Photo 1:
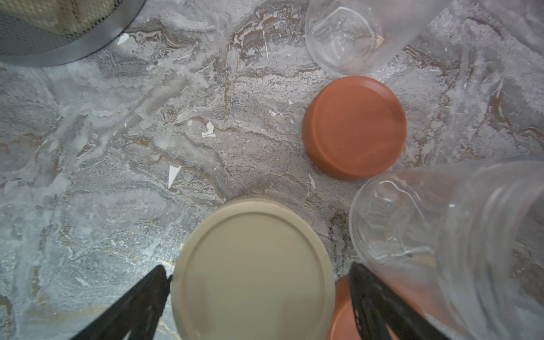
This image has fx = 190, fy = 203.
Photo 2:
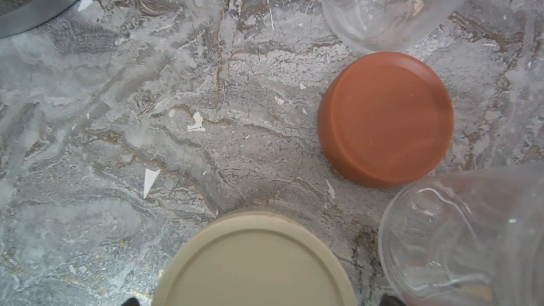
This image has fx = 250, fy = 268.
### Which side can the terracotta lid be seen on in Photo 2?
Right

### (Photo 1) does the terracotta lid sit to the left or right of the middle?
Right

